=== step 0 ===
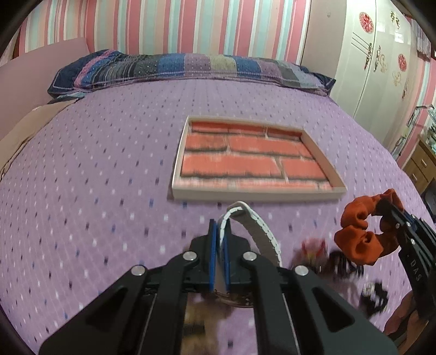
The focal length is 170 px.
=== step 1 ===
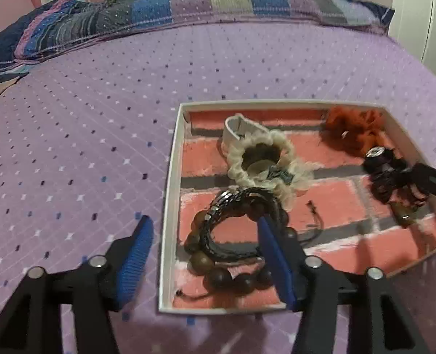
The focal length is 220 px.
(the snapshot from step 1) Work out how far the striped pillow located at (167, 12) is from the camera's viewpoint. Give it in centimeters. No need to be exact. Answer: ~68 centimetres
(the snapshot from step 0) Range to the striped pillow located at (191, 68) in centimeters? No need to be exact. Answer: ~85 centimetres
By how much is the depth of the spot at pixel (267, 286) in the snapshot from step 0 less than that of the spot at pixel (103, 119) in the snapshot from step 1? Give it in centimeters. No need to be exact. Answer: 27 centimetres
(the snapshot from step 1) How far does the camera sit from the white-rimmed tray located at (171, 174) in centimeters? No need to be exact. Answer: ~20 centimetres
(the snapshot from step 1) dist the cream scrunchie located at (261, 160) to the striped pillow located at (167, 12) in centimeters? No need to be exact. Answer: ~80 centimetres
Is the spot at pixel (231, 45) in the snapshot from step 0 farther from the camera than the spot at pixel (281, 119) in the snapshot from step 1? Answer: yes
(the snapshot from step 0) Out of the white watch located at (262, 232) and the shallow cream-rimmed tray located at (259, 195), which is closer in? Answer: the white watch
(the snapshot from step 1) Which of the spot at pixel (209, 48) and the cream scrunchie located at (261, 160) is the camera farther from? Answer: the spot at pixel (209, 48)
